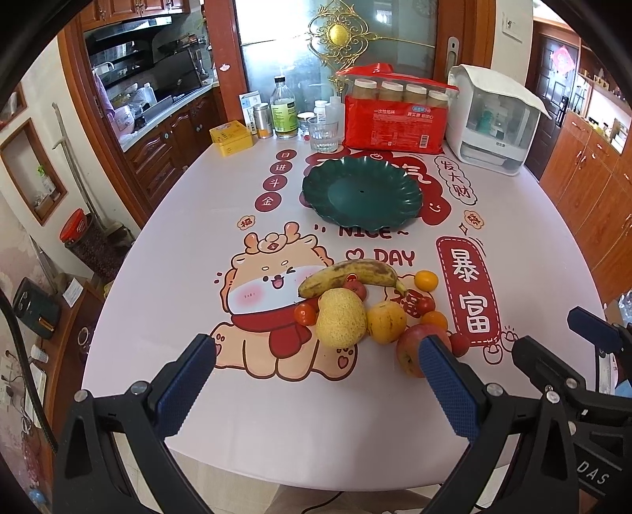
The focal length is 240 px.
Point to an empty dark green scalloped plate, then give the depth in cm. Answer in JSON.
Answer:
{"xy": [362, 192], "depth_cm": 47.0}

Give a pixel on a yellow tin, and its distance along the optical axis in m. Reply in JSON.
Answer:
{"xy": [230, 138], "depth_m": 0.599}

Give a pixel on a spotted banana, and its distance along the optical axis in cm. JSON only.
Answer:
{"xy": [348, 277], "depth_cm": 33.2}

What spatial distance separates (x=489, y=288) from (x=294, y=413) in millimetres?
358

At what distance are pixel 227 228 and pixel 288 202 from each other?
0.132 meters

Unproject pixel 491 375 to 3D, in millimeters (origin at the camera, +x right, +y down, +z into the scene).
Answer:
(251, 152, 253)

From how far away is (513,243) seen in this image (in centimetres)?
38.7

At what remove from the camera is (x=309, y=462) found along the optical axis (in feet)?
0.716

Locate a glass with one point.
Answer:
[324,135]

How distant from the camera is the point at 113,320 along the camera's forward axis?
33.4cm

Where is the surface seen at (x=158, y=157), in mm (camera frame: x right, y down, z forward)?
(-1007, -712, 1209)

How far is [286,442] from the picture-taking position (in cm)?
23.4

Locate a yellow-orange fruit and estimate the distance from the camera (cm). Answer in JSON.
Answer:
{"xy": [386, 321], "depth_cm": 26.5}

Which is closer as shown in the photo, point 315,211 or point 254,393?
point 254,393

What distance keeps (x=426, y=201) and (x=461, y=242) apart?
0.401 ft

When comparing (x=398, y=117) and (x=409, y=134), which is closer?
(x=398, y=117)

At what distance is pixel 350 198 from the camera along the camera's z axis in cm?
46.1

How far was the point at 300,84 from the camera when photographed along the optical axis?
0.607m

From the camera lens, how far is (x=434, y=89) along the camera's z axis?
0.445m

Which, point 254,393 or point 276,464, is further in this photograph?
point 254,393

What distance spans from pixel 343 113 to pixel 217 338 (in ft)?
1.943

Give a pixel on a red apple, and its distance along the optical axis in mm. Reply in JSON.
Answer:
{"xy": [411, 350], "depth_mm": 243}

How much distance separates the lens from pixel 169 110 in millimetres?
1182
